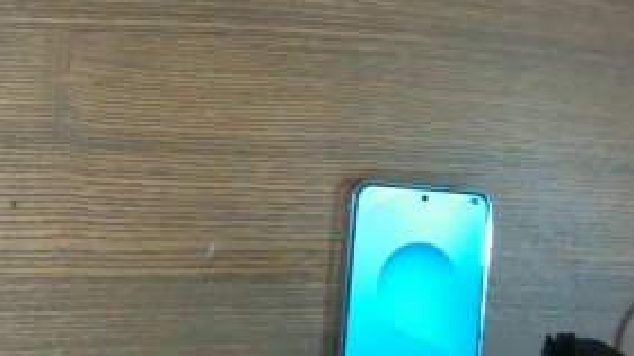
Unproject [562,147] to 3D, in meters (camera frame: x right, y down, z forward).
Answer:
(0.122, -0.016, 0.388)

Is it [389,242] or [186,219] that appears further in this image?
[389,242]

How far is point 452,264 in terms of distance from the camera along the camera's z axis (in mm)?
355

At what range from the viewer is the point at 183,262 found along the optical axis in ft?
1.036

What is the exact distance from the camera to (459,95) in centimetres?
36.5

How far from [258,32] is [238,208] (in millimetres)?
79

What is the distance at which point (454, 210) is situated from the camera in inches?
13.96

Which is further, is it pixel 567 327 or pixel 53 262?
pixel 567 327

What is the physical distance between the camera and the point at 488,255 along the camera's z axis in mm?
364

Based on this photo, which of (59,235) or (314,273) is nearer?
(59,235)

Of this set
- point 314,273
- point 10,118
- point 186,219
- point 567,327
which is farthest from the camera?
point 567,327

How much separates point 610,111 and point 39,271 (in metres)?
0.293

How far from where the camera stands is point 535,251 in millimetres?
383

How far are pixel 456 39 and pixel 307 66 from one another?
79 mm

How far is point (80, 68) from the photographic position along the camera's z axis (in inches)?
11.66

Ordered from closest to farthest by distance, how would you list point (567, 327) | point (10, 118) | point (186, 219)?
point (10, 118)
point (186, 219)
point (567, 327)

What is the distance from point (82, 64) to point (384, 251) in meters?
0.159

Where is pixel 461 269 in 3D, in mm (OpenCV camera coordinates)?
(65, 42, 357)

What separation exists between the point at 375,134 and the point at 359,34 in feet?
0.154

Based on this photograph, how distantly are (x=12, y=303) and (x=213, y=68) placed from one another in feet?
0.426

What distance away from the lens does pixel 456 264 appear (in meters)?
0.356

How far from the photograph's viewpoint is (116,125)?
0.303 metres

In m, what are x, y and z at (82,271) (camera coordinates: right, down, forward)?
(-0.098, 0.039, 0.300)
